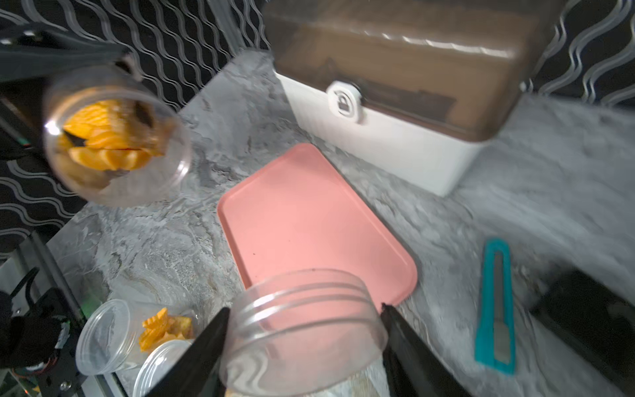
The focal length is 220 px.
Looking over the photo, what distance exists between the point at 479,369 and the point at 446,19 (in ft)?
1.105

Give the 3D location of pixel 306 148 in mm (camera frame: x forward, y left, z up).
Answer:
(448, 3, 87)

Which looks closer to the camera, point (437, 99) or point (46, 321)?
point (437, 99)

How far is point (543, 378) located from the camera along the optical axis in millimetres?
229

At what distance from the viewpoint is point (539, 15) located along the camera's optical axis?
184mm

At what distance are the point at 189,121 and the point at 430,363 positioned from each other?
2.231ft

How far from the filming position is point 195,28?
0.663 m

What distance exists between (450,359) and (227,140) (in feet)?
1.741

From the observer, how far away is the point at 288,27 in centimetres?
30.0

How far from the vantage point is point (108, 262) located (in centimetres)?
43.1

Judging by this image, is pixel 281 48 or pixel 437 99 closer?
pixel 437 99

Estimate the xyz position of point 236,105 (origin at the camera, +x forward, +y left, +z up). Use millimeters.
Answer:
(583, 187, 217)

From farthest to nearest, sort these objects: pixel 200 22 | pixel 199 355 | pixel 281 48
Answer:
pixel 200 22 → pixel 281 48 → pixel 199 355

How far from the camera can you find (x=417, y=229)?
32.9 cm

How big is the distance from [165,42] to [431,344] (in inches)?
33.44

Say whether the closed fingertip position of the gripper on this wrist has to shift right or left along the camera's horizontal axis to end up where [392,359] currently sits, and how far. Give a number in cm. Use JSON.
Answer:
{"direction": "right", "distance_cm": 3.2}

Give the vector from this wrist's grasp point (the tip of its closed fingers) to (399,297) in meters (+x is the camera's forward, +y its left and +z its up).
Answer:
(0.193, -0.118, -0.075)

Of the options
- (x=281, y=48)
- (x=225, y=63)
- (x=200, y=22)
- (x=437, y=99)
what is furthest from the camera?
(x=225, y=63)

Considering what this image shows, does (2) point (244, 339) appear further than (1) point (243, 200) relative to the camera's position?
No

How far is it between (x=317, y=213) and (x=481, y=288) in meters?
0.237

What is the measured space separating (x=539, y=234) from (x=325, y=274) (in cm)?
36.3

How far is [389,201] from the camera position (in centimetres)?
36.0

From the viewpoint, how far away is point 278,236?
0.371 meters

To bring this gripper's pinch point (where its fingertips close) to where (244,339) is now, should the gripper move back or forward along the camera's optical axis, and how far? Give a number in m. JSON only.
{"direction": "back", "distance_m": 0.024}

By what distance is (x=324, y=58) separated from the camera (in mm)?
298

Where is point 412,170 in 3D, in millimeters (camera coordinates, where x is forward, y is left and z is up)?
(335, -159, 34)

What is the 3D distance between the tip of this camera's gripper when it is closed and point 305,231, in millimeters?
270
